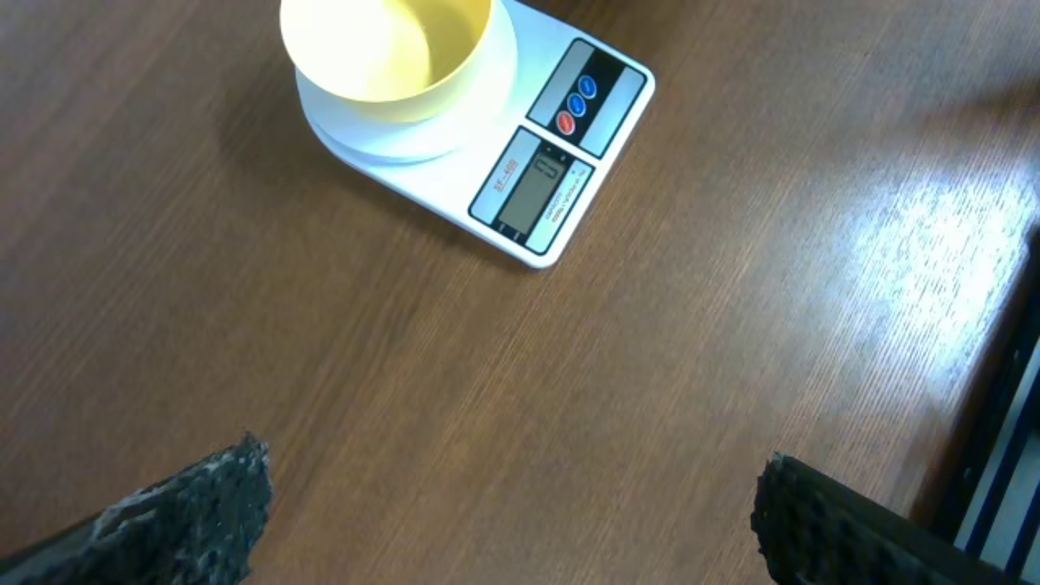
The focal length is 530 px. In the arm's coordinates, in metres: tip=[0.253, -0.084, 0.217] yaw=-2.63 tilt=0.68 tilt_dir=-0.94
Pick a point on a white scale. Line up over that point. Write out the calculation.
White scale: pixel (504, 163)
Spot straight below the gripper: (553, 432)
Error right in the picture ≈ -0.030 m
Error up in the picture ≈ 0.164 m
Picture right, in the arm's axes = (cos(yaw), sin(yaw)) = (cos(-2.63), sin(-2.63)) = (-0.872, -0.490)
Picture up, in the arm's axes = (-sin(yaw), cos(yaw)) = (0.490, -0.872)
Move = error right × picture right + error up × picture up = -0.030 × (-0.872, -0.490) + 0.164 × (0.490, -0.872) = (0.107, -0.128) m
Target = tip + move = (0.253, -0.084) + (0.107, -0.128) = (0.360, -0.212) m
Distance to move = √(0.107² + (-0.128)²) = 0.167 m
Lined up to begin with (within 0.02 m)? 0.167 ≥ 0.02, so no
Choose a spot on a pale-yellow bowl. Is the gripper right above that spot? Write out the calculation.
Pale-yellow bowl: pixel (384, 51)
Spot straight below the gripper: (553, 432)
Error right in the picture ≈ -0.105 m
Error up in the picture ≈ 0.232 m
Picture right, in the arm's axes = (cos(yaw), sin(yaw)) = (cos(-2.63), sin(-2.63)) = (-0.872, -0.490)
Picture up, in the arm's axes = (-sin(yaw), cos(yaw)) = (0.490, -0.872)
Move = error right × picture right + error up × picture up = -0.105 × (-0.872, -0.490) + 0.232 × (0.490, -0.872) = (0.205, -0.151) m
Target = tip + move = (0.253, -0.084) + (0.205, -0.151) = (0.458, -0.235) m
Distance to move = √(0.205² + (-0.151)²) = 0.255 m
Lined up (within 0.02 m)? 0.255 ≥ 0.02, so no
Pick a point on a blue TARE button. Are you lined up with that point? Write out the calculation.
Blue TARE button: pixel (587, 83)
Spot straight below the gripper: (553, 432)
Error right in the picture ≈ 0.023 m
Error up in the picture ≈ 0.220 m
Picture right, in the arm's axes = (cos(yaw), sin(yaw)) = (cos(-2.63), sin(-2.63)) = (-0.872, -0.490)
Picture up, in the arm's axes = (-sin(yaw), cos(yaw)) = (0.490, -0.872)
Move = error right × picture right + error up × picture up = 0.023 × (-0.872, -0.490) + 0.220 × (0.490, -0.872) = (0.088, -0.203) m
Target = tip + move = (0.253, -0.084) + (0.088, -0.203) = (0.341, -0.287) m
Distance to move = √(0.088² + (-0.203)²) = 0.221 m
Lined up (within 0.02 m)? 0.221 ≥ 0.02, so no
